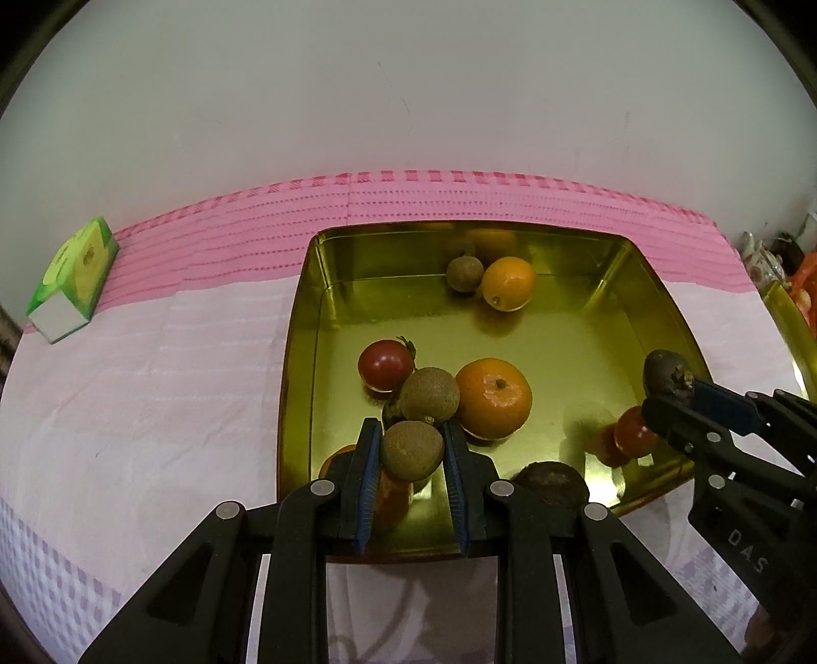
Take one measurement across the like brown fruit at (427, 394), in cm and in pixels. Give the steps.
Actual size: about 2.3 cm
Opposite edges: (400, 390), (459, 399)
Size in pixels = sqrt((459 - 400)^2 + (399 - 390)^2) = 60 px
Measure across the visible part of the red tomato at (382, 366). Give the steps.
Actual size: about 3.2 cm
Opposite edges: (366, 387), (405, 339)
Size in pixels = sqrt((405 - 366)^2 + (387 - 339)^2) = 62 px
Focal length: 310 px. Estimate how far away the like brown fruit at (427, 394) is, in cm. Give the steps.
Depth = focal length * actual size / size in pixels = 310 * 2.3 / 60 = 11.9 cm
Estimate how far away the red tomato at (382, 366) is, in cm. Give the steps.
Depth = focal length * actual size / size in pixels = 310 * 3.2 / 62 = 16.0 cm
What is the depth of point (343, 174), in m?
0.305
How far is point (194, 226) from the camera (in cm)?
27.1
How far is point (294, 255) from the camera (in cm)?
23.8
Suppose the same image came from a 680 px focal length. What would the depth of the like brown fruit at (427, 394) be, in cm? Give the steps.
Depth = focal length * actual size / size in pixels = 680 * 2.3 / 60 = 26.1 cm
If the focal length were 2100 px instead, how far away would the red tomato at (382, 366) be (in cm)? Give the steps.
Depth = focal length * actual size / size in pixels = 2100 * 3.2 / 62 = 108.4 cm
